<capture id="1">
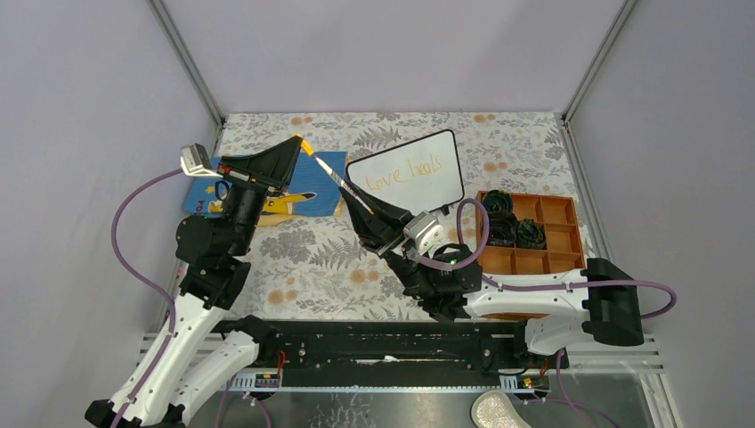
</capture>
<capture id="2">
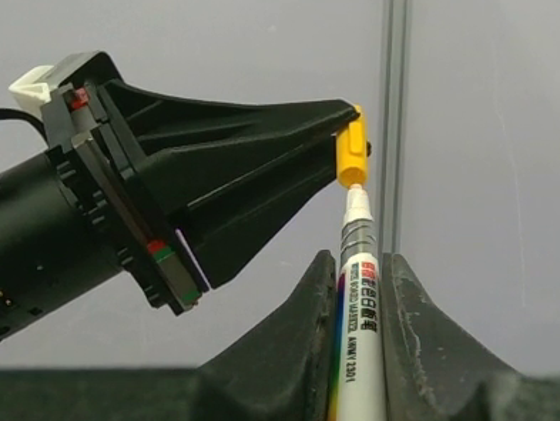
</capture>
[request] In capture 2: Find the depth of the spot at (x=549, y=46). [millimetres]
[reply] 714
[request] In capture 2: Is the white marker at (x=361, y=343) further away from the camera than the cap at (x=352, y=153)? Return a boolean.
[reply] false
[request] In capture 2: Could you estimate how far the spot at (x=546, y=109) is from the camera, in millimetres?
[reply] 727
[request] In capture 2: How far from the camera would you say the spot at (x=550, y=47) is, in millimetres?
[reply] 714
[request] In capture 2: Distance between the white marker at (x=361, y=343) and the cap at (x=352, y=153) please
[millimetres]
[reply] 119
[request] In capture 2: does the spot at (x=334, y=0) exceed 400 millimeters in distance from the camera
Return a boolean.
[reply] true
